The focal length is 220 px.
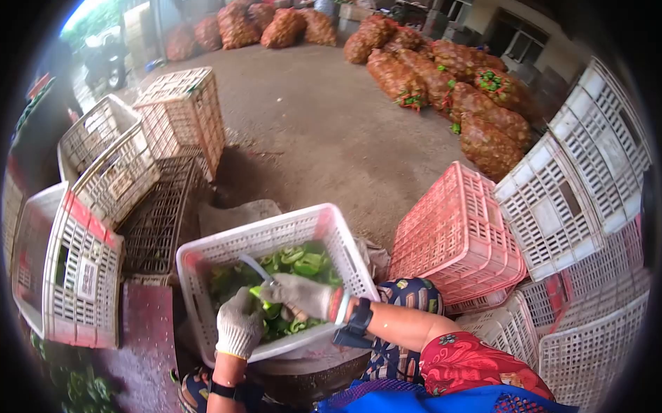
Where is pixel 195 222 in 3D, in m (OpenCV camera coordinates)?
(-0.520, 0.055, 0.708)

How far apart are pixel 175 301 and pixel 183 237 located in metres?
0.223

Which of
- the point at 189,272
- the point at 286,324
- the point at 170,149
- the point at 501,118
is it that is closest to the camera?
the point at 189,272

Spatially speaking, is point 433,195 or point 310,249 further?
point 310,249

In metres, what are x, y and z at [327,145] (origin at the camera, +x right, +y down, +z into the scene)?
(-0.018, -0.349, 1.203)

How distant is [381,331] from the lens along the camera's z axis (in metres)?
0.326

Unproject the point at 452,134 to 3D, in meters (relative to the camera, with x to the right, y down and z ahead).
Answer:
(1.052, -0.643, 1.590)

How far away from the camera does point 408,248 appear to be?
0.772 metres

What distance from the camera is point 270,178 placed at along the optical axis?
103.0 centimetres

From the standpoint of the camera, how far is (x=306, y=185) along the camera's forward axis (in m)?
1.049

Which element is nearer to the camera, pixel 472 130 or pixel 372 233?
pixel 372 233

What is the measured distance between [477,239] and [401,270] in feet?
1.235

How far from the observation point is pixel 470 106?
50.85 inches

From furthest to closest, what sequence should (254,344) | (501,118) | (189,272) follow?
(501,118)
(189,272)
(254,344)

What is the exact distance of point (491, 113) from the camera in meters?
1.213

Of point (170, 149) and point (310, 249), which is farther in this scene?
point (170, 149)

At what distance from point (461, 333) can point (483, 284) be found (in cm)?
41.8

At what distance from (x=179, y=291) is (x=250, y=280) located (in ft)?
0.898

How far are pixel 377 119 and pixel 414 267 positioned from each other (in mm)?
1126

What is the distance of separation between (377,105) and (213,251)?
1.488m

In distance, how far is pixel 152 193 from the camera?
0.617m

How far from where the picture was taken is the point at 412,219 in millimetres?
838

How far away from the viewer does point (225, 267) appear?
70.5 cm
